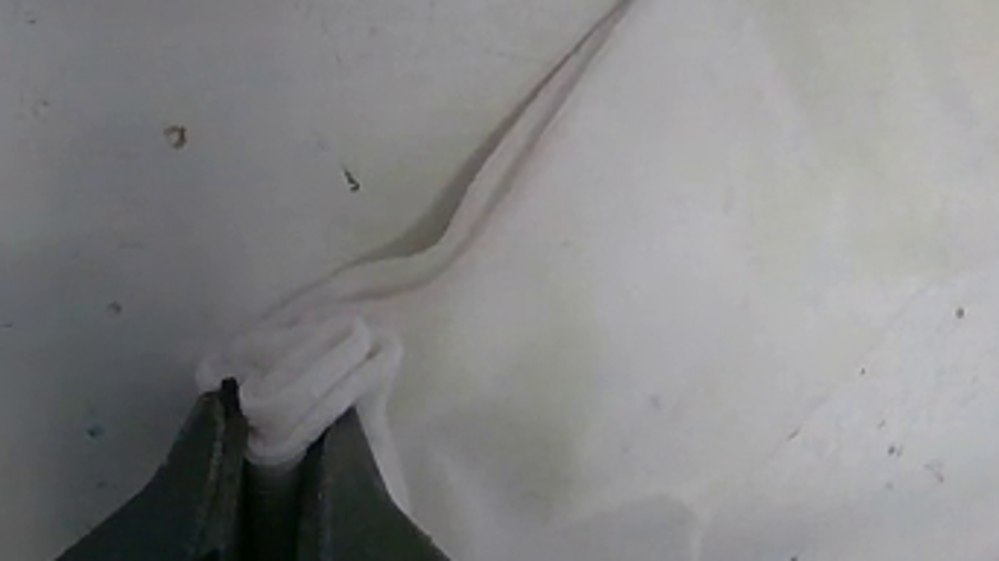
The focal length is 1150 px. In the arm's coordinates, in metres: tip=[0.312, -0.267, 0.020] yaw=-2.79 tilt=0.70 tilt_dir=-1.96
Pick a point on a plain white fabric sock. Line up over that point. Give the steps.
Plain white fabric sock: at (906, 39)
Going straight down, the gripper lands at: (250, 387)
Offset right in the picture ≈ 0.116 m
Offset up in the picture ≈ 0.041 m
Picture right, in the arm's axes = (cos(yaw), sin(yaw)) = (cos(-2.79), sin(-2.79)) = (-0.939, -0.344)
Picture up, in the arm's axes = (-sin(yaw), cos(yaw)) = (0.344, -0.939)
Move = offset right * picture right + offset up * picture up = 0.116 * (-0.939, -0.344) + 0.041 * (0.344, -0.939) = (-0.095, -0.078) m
New position = tip + move = (0.312, -0.267) + (-0.095, -0.078) = (0.217, -0.345) m
Distance to move = sqrt((-0.095)^2 + (-0.078)^2) = 0.123 m
Lined up before moving (within 0.02 m)? 0.123 >= 0.02, so no
